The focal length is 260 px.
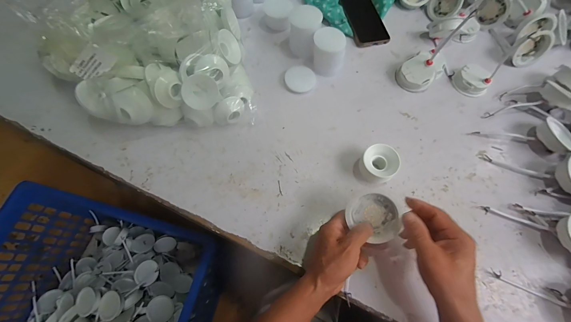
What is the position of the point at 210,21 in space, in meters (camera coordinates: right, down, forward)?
(-0.126, -0.234, 0.437)

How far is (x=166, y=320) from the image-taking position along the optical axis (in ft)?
2.449

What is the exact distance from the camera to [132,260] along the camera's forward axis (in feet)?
2.698

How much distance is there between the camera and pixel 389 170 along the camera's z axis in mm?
411

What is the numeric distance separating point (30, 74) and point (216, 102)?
0.399 meters

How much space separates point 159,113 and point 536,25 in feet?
2.524

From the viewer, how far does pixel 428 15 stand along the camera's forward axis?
60.5 centimetres

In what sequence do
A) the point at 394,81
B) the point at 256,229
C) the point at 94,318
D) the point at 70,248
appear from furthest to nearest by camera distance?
the point at 70,248
the point at 94,318
the point at 394,81
the point at 256,229

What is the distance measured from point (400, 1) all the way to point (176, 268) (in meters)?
1.072

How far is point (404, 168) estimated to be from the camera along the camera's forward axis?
0.451m

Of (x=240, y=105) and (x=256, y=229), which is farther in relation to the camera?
(x=240, y=105)

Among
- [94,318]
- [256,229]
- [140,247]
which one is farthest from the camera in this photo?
[140,247]

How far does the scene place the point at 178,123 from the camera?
1.517ft

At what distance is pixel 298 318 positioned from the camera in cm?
30.7

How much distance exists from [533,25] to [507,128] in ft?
0.826

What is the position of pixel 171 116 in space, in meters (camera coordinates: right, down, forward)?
(-0.195, -0.075, 0.444)

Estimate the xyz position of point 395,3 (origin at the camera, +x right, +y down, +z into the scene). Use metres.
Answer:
(0.257, -0.369, 0.611)

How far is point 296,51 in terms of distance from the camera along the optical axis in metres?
0.542

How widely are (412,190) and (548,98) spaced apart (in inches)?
12.43

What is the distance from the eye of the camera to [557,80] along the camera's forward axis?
1.639 feet

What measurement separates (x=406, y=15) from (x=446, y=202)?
1.452 feet

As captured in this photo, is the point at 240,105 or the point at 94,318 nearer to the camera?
the point at 240,105

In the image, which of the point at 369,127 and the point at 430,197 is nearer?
the point at 430,197
